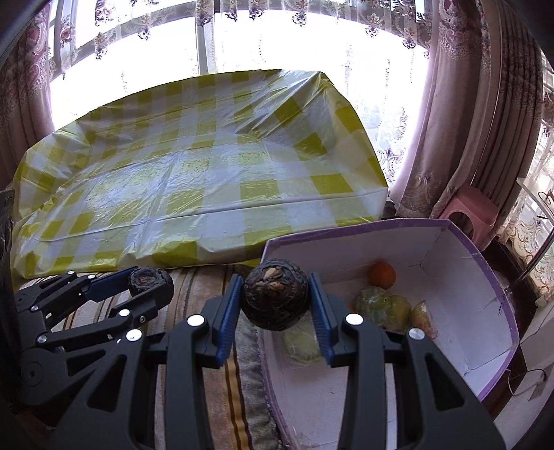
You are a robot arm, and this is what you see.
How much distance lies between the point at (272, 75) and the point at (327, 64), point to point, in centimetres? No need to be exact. around 25 cm
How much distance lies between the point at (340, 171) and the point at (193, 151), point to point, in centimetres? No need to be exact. around 31 cm
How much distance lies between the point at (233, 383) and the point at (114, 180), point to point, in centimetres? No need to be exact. around 46 cm
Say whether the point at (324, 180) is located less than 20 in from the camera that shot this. yes
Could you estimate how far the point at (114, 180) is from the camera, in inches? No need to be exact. around 14 in
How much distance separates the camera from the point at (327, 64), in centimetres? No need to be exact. around 63 cm
